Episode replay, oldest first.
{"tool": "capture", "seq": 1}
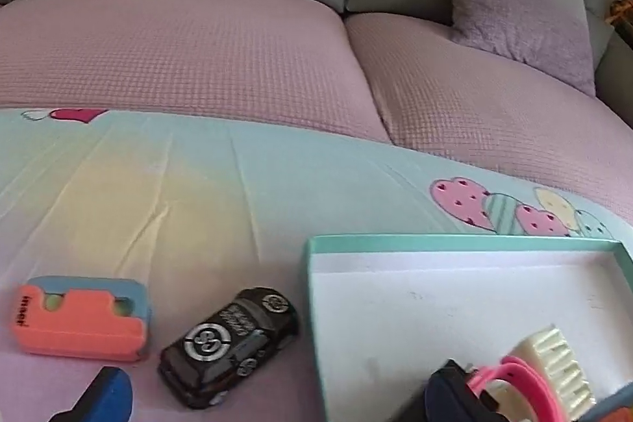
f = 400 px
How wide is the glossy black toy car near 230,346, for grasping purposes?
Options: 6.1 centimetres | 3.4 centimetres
3.4 centimetres
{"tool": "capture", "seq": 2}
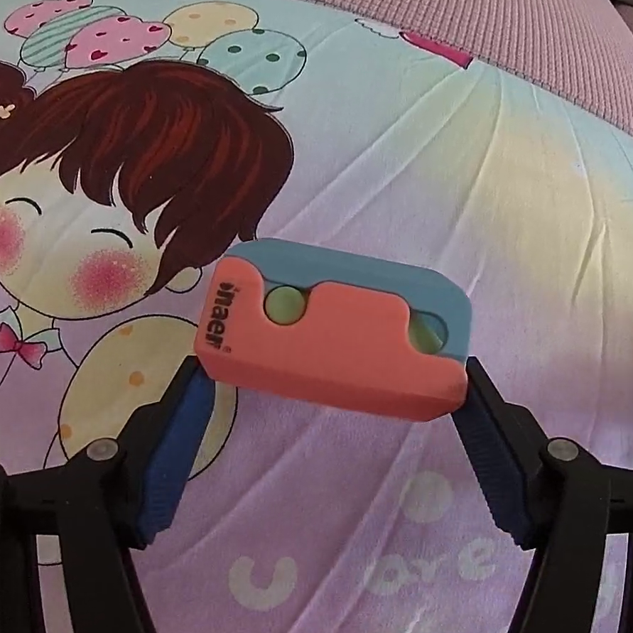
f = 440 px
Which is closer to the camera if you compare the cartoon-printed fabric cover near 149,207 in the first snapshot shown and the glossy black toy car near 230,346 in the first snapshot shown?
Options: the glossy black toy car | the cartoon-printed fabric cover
the glossy black toy car
